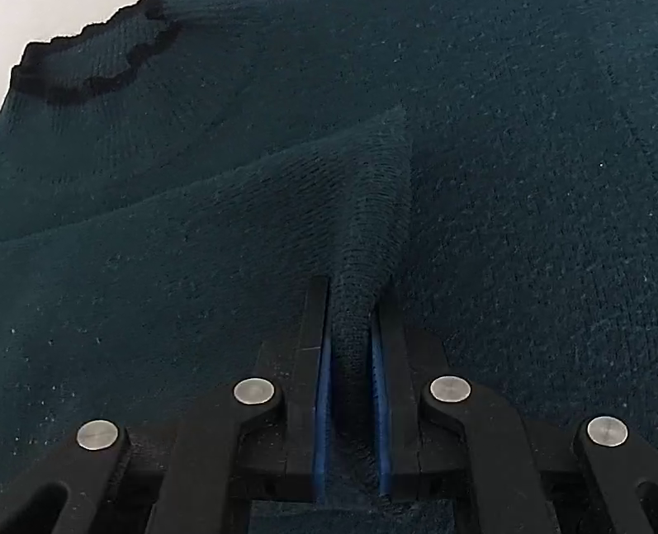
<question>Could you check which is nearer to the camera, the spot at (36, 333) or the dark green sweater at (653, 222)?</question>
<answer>the dark green sweater at (653, 222)</answer>
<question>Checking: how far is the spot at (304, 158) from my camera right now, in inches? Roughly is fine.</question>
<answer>~6 in</answer>
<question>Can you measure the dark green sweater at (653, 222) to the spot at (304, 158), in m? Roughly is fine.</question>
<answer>~0.10 m</answer>
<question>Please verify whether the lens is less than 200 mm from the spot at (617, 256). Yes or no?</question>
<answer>yes</answer>
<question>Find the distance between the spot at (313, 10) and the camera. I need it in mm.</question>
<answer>~185 mm</answer>
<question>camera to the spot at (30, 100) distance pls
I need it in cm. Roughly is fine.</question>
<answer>~22 cm</answer>
